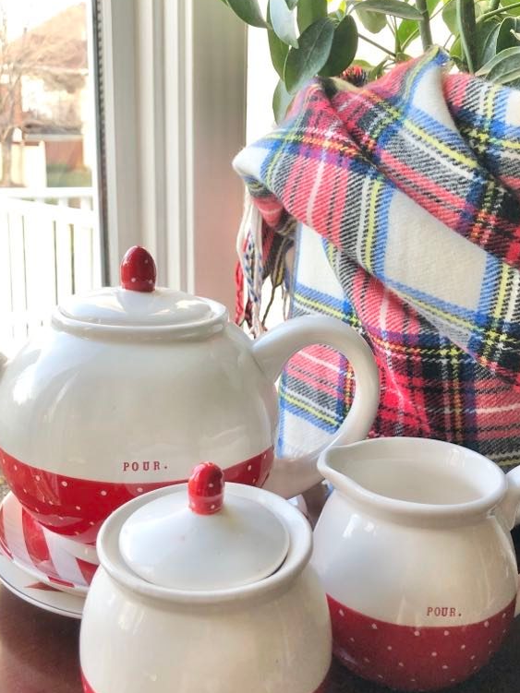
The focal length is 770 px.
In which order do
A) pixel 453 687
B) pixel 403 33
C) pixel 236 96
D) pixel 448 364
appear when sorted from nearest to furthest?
1. pixel 453 687
2. pixel 448 364
3. pixel 403 33
4. pixel 236 96

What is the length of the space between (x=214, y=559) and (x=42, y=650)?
7.6 inches

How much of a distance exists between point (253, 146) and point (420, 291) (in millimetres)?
177

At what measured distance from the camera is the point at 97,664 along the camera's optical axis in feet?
1.11

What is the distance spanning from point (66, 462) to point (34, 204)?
2.16 ft

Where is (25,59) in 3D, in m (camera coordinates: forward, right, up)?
(0.91, -0.27, 0.34)

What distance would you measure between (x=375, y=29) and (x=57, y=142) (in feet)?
1.41

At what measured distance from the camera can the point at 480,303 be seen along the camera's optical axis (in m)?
0.49

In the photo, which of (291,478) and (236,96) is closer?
(291,478)

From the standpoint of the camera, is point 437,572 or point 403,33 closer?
point 437,572

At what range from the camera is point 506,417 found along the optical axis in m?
0.54

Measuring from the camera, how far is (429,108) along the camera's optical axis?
0.50 meters

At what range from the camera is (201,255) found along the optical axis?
0.93 metres

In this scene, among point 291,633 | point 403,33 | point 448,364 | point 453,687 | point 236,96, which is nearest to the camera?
point 291,633

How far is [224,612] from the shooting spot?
317 mm

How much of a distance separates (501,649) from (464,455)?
0.41 ft

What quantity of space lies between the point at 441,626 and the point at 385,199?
27 cm

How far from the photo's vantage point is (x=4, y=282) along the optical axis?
1.07m

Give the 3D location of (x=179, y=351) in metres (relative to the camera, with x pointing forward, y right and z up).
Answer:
(0.45, -0.05, 0.00)

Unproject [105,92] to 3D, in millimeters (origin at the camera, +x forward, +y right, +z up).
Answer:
(896, -179, 295)

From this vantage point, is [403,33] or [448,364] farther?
[403,33]

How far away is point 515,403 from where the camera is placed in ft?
1.74

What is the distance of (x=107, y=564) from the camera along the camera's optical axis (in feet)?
1.09
